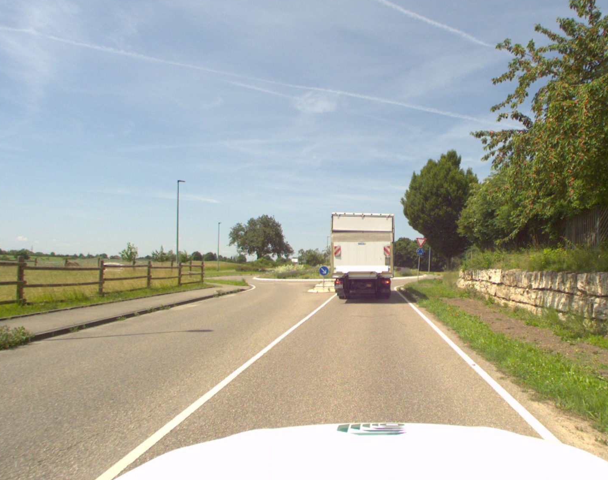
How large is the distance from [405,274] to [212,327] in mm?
37717

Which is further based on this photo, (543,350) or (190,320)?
(190,320)

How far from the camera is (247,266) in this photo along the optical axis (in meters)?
75.0

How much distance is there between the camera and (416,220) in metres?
32.8

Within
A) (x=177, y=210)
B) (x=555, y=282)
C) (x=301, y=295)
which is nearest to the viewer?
(x=555, y=282)

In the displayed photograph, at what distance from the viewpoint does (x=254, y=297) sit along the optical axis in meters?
20.4

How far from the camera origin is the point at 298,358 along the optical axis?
6.73 metres

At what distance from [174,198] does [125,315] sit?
79.6ft

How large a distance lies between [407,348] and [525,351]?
2.06 m

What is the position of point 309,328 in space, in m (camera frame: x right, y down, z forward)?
(0.18, 2.12, 9.99)

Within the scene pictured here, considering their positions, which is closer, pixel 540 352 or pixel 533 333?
pixel 540 352

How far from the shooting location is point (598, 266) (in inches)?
336

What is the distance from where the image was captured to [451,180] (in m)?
31.0

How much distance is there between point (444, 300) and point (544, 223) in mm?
4966

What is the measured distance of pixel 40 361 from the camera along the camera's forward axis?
6.99 meters

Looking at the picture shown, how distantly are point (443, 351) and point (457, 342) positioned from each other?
3.10ft

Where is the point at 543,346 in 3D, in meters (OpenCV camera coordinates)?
(4.59, 2.01, 7.25)

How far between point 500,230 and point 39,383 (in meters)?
18.0

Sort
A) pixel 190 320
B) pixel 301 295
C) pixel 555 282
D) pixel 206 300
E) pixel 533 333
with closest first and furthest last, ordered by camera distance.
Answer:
pixel 533 333, pixel 555 282, pixel 190 320, pixel 206 300, pixel 301 295

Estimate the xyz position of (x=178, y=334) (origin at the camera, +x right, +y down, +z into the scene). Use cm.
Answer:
(-264, 205, 939)

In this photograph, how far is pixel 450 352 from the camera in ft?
22.4

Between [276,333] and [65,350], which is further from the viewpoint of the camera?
[276,333]

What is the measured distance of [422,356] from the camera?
660 centimetres
